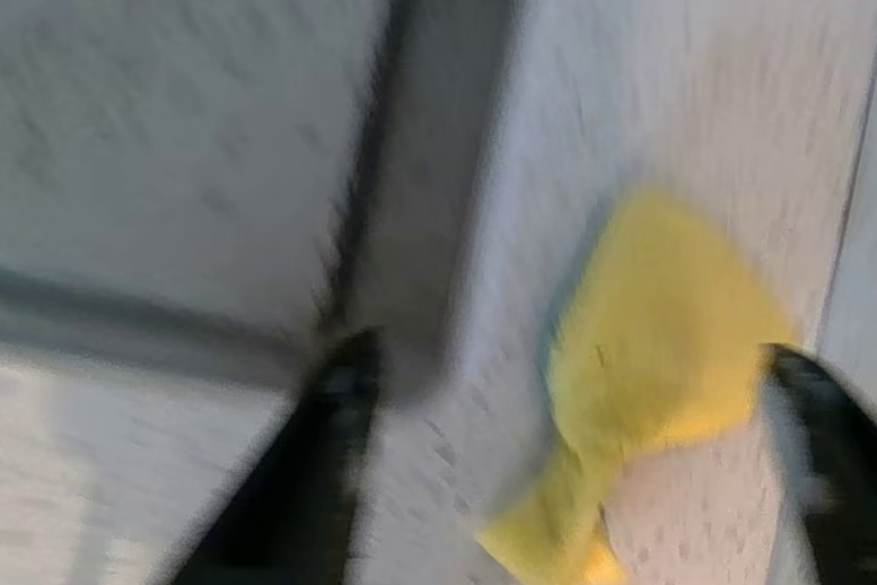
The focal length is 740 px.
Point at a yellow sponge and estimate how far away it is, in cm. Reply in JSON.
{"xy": [648, 358], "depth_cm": 17.8}
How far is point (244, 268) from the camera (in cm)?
17.4
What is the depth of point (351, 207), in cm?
18.2
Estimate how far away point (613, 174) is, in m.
0.200
